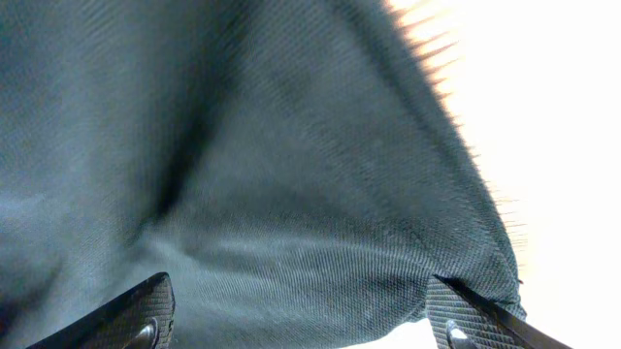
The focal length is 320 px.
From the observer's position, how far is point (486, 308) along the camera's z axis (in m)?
0.07

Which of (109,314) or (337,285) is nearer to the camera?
(109,314)

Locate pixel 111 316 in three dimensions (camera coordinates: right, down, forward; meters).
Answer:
(-0.041, 0.030, 0.065)

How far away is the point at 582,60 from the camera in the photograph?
0.174ft

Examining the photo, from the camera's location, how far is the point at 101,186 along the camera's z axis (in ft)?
0.31

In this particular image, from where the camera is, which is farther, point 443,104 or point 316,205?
point 316,205

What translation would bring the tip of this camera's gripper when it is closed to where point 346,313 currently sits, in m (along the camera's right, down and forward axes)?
(0.014, 0.014, 0.014)

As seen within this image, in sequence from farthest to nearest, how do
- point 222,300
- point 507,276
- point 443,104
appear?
1. point 222,300
2. point 507,276
3. point 443,104

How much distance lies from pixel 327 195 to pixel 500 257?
0.05m

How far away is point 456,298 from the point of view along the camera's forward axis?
78 millimetres

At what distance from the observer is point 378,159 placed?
0.08 meters

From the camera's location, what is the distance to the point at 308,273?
0.10m

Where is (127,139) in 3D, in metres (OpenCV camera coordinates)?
(-0.048, -0.009, 0.083)

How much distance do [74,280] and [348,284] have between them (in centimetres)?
11.6

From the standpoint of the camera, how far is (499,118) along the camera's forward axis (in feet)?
0.20

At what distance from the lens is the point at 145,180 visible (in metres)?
0.09

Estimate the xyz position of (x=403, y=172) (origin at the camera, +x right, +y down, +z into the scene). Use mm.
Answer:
(23, 0, 77)

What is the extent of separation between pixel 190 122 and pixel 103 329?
0.159 ft

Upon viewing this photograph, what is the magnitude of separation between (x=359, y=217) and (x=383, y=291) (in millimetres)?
29

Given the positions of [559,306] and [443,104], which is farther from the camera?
[559,306]

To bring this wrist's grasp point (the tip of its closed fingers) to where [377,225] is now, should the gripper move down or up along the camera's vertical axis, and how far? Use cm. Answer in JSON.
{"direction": "up", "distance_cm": 2.1}

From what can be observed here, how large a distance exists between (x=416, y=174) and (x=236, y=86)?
0.05m

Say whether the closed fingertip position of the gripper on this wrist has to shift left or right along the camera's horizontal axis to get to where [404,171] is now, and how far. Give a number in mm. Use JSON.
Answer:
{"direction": "right", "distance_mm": 24}

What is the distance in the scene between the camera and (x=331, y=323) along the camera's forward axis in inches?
4.46

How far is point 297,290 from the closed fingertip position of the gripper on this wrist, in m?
0.01

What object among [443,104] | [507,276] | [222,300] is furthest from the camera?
[222,300]

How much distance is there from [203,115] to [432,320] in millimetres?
87
